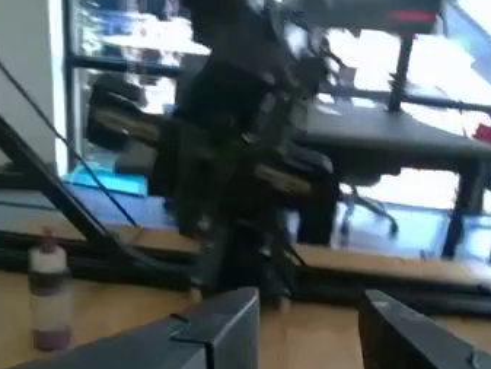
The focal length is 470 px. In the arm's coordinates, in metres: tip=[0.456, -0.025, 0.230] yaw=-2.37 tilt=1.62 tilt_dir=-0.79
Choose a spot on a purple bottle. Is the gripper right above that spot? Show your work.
Purple bottle: pixel (48, 276)
Where the gripper would land: below the picture
Offset right in the picture ≈ -0.196 m
Offset up in the picture ≈ 0.289 m
Picture right, in the arm's axes = (cos(yaw), sin(yaw)) = (cos(-2.37), sin(-2.37)) = (-0.717, -0.697)
Picture up, in the arm's axes = (-sin(yaw), cos(yaw)) = (0.697, -0.717)
Move = offset right * picture right + offset up * picture up = -0.196 * (-0.717, -0.697) + 0.289 * (0.697, -0.717) = (0.342, -0.071) m
Goal = tip + move = (0.456, -0.025) + (0.342, -0.071) = (0.798, -0.096) m
Length of the move = sqrt(0.342^2 + (-0.071)^2) = 0.349 m
Lined up (within 0.02 m)? 0.349 >= 0.02, so no
